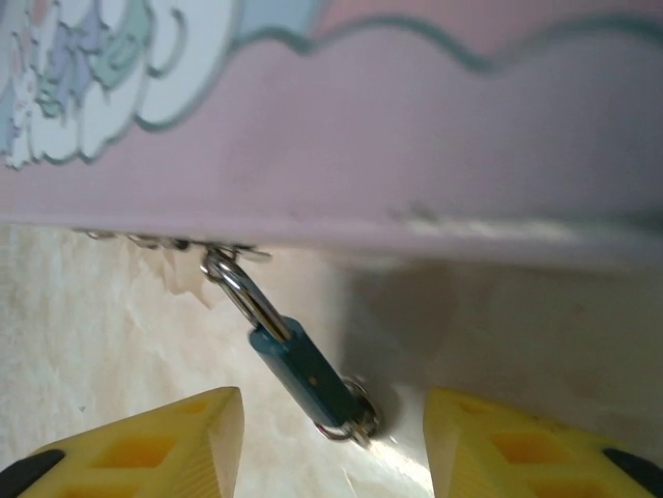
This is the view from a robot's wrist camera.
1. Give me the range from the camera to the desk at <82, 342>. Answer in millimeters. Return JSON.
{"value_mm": 234}
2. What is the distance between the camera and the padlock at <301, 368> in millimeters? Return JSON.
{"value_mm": 89}
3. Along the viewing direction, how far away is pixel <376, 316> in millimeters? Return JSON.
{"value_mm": 111}
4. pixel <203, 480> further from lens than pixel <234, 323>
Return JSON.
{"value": false}
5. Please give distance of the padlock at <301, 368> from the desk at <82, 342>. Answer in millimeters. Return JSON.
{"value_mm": 203}
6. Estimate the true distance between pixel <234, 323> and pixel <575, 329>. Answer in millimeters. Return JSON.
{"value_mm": 109}
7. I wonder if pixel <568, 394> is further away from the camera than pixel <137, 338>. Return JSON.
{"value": false}
